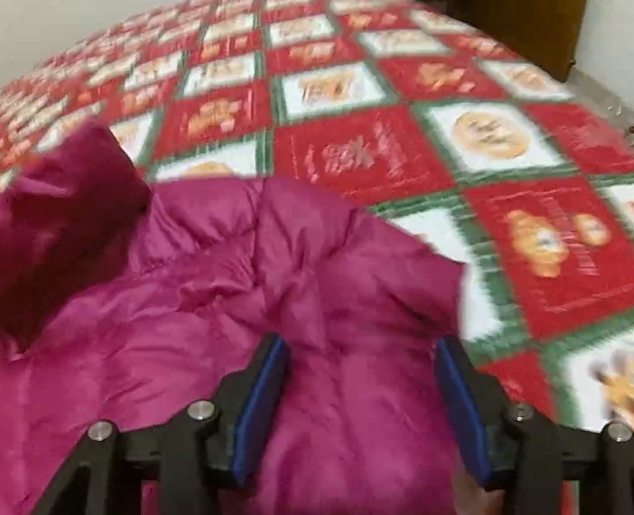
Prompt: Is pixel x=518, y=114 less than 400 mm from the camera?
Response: yes

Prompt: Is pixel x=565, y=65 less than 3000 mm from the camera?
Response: yes

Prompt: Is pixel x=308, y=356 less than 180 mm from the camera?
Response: yes

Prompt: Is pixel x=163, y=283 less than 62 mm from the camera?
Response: no

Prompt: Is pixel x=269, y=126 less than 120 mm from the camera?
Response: no

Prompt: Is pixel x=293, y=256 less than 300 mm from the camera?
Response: yes

